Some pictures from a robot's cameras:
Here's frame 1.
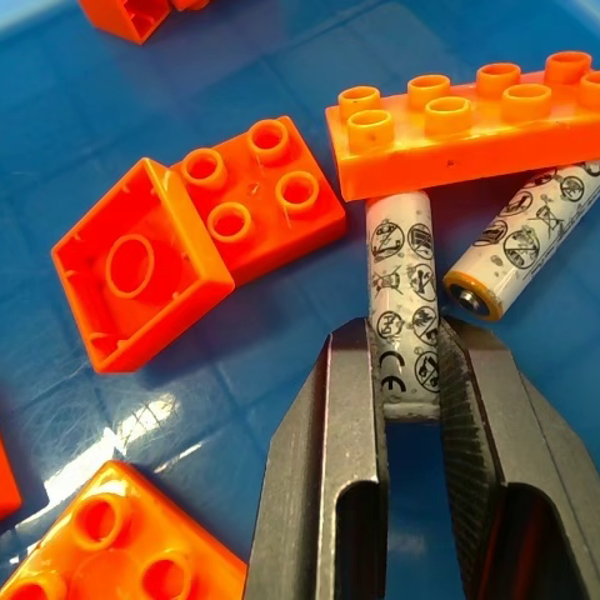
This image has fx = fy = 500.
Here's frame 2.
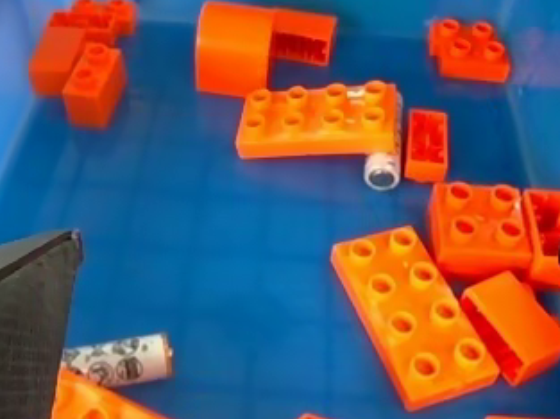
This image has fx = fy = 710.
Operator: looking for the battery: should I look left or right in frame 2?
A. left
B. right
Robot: A. left
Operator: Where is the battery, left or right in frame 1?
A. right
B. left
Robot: A. right
